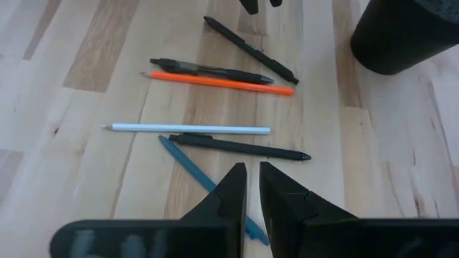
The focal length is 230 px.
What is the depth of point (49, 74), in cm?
25.1
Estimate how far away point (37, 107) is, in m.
0.237
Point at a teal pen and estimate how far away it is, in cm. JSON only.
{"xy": [255, 233], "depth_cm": 21.1}
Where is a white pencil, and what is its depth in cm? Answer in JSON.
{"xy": [126, 127], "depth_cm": 23.5}
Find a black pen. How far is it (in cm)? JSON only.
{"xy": [271, 64], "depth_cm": 28.2}
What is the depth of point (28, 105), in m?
0.236
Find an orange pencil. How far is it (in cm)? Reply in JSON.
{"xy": [161, 75], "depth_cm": 26.1}
